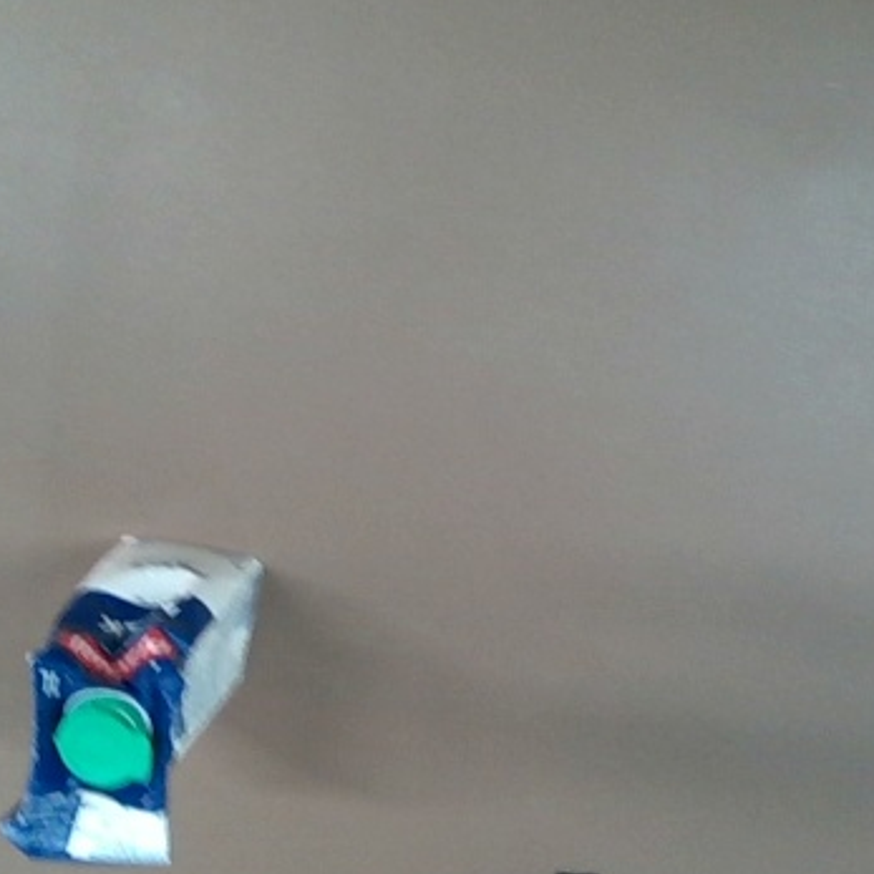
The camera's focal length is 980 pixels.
estimated depth of the green cap: 14 inches
